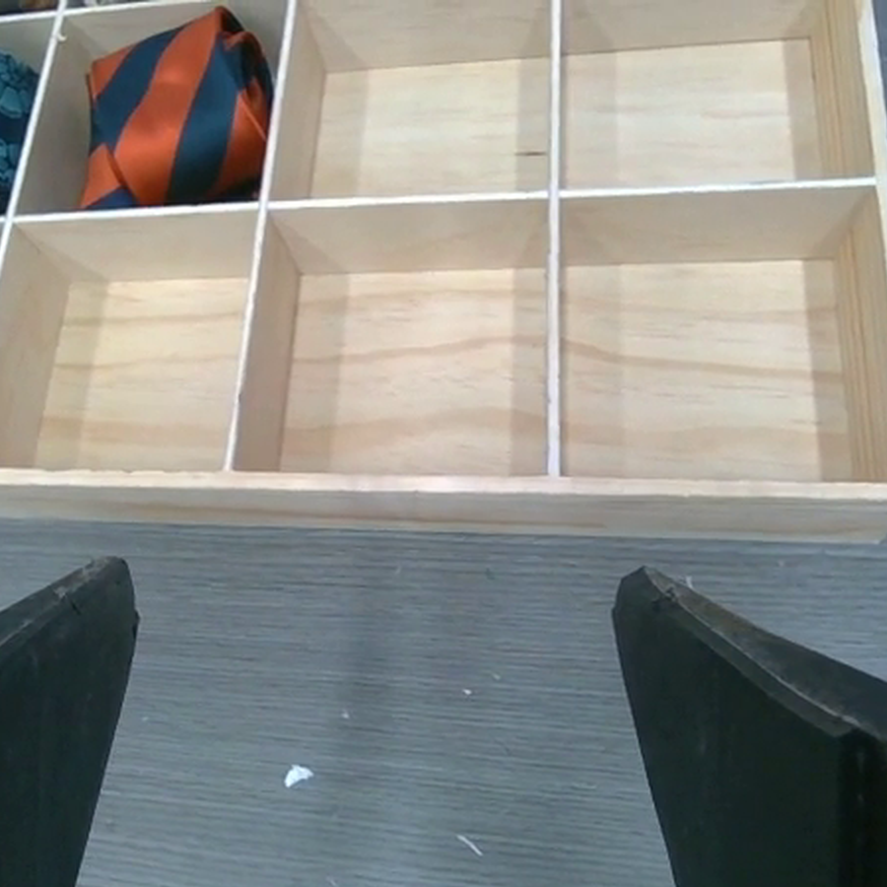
(1) lateral delta fingertips to the pale wooden compartment box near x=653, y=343
Use millimeters.
Solution: 106 right
(2) I want to know how far the pale wooden compartment box is from the camera. Use millimeters. Just the number.
Solution: 330
